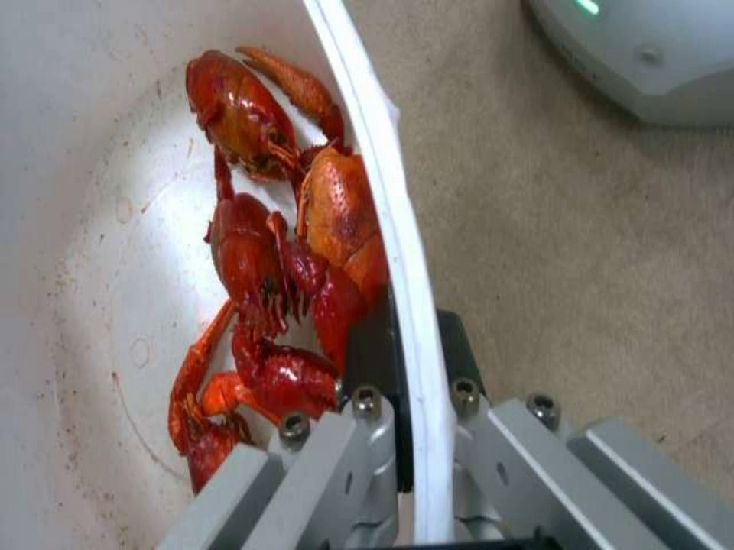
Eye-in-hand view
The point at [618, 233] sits 61cm from the camera.
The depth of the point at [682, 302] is 57cm.
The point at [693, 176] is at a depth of 57cm.
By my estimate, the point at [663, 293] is 58cm from the camera.
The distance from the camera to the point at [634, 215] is 60cm.
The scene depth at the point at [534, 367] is 66cm.
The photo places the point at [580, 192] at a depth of 63cm.
